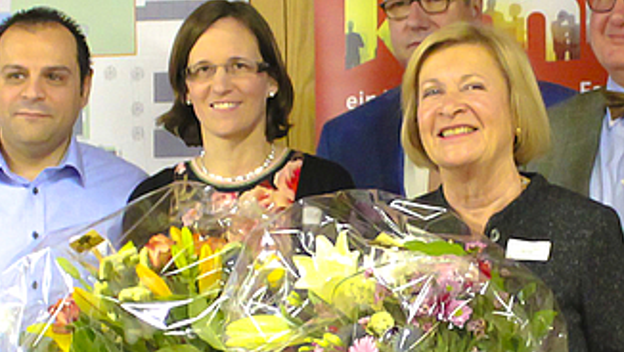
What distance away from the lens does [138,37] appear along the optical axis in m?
3.49

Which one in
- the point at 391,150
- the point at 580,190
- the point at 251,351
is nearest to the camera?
the point at 251,351

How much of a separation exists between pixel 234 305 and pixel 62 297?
33cm

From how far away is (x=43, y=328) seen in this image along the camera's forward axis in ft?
5.17

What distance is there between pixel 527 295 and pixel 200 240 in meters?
0.50

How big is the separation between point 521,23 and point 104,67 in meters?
1.35

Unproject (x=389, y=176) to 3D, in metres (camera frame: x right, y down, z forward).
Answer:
(0.22, 0.00, 2.92)

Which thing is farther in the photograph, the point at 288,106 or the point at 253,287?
the point at 288,106

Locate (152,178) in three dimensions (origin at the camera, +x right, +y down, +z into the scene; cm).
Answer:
(-35, 1, 236)

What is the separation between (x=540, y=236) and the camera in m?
1.72

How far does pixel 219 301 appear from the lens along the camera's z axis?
1.48 meters

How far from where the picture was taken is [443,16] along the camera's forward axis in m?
2.97

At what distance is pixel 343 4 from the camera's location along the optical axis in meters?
3.31

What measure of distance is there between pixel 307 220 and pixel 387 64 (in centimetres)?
179

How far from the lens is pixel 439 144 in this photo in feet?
5.86

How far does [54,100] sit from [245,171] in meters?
0.45

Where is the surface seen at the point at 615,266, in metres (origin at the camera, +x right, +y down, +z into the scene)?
(0.50, 0.15, 1.70)

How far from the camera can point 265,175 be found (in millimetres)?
2271

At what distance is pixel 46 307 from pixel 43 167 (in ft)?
2.67

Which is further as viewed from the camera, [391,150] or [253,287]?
[391,150]

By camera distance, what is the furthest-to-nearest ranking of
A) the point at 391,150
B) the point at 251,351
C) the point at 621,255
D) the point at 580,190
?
the point at 391,150, the point at 580,190, the point at 621,255, the point at 251,351

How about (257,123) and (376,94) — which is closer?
(257,123)

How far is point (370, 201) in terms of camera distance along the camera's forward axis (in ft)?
5.33
